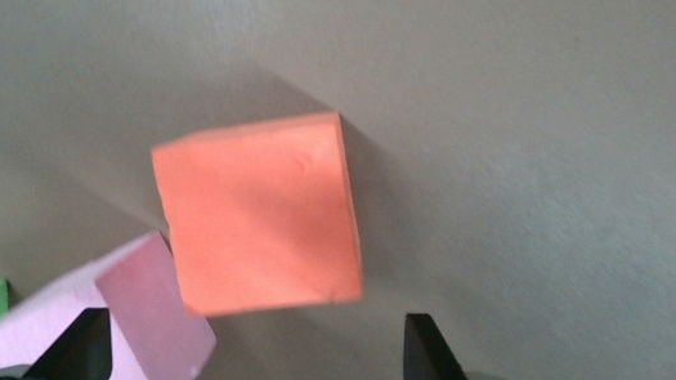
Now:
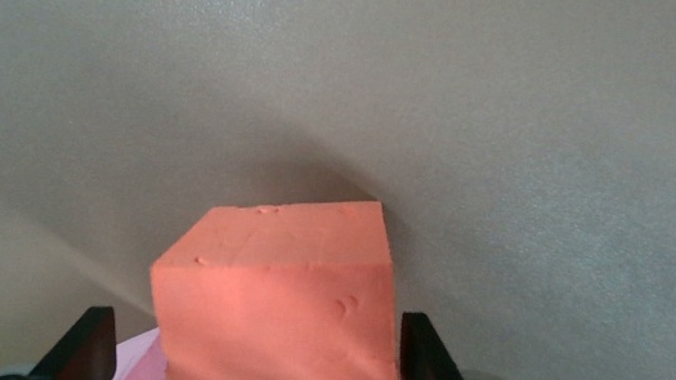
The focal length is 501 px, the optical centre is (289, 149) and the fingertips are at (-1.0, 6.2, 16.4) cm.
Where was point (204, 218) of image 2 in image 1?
[189, 134]
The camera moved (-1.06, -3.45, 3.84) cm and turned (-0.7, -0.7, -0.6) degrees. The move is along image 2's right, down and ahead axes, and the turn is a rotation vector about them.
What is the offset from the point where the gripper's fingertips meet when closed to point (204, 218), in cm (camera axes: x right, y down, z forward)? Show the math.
In image 1: (189, 134)
Lens distortion: small
With the camera's turn undone = (189, 134) rotated by (0.7, 0.7, 0.6) degrees = (195, 127)
Shift in y = 127 − 218 = -91 px
Pixels from centre = 127 − 149 = -22 px
Depth = (focal length × move down − pixels from centre × move ahead) / shift = (501 × (-3.45) − (-22) × 3.84) / (-91) = (-1728.45 − (-84.48)) / (-91) = -1643.97 / (-91) = 18.1 cm
Right of the camera = (x − centre x) × depth / focal length = (204 − 289) × 18.1 / 501 = -3.1 cm
Down from the camera = (y − centre y) × depth / focal length = (218 − 149) × 18.1 / 501 = 2.5 cm
Offset = (right, down, depth) − fingertips = (-3.1, 2.5, 18.1) − (-1.0, 6.2, 16.4) = (-2.1, -3.7, 1.7) cm
Is that point where the fingertips would close? no
